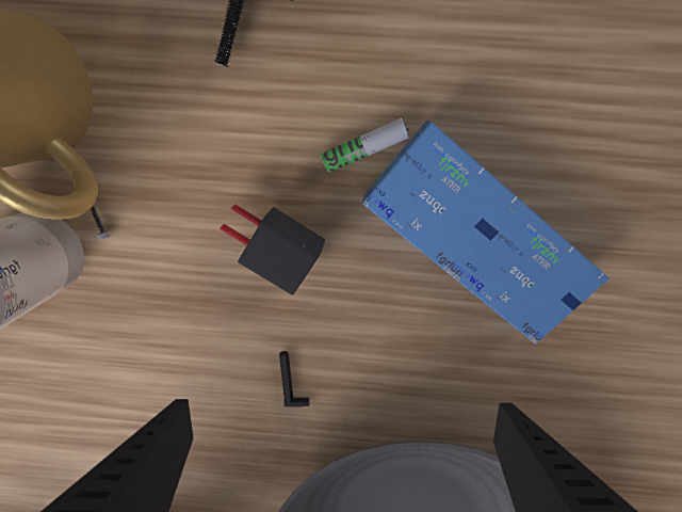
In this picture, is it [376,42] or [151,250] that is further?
[151,250]

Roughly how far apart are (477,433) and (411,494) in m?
0.06

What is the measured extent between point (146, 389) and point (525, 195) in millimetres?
257

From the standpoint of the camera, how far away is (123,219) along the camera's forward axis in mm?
255

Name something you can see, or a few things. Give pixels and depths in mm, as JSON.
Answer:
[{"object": "charger", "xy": [278, 249], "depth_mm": 227}, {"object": "bolt", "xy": [229, 32], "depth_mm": 209}, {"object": "battery", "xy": [364, 145], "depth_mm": 224}, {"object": "hex key", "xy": [288, 383], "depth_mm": 278}, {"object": "box", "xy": [482, 234], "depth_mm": 225}]

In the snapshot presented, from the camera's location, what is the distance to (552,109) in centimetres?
22.3

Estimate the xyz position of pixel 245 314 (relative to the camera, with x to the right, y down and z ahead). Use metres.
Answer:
(-0.057, 0.035, 0.270)

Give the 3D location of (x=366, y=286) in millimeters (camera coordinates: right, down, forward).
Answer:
(14, 17, 260)

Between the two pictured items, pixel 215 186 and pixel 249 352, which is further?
pixel 249 352

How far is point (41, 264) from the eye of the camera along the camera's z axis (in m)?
0.23

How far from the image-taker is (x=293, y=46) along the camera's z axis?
22.0cm

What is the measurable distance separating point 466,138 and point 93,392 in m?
0.28

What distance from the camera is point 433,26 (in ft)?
0.70

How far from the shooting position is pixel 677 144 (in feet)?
0.74

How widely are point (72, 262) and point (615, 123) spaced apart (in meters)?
0.29

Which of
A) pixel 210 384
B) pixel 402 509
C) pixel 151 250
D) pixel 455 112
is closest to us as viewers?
pixel 455 112

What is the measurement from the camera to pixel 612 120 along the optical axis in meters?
0.22

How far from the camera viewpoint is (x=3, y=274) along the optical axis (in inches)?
8.13
